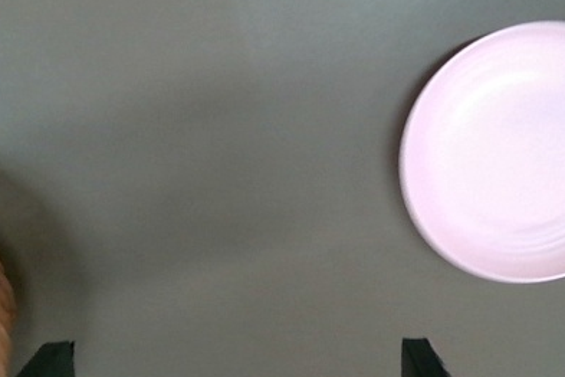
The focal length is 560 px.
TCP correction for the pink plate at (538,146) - 0.217 m to the right / 0.030 m up
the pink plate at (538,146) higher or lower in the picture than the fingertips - higher
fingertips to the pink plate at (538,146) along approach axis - 0.268 m
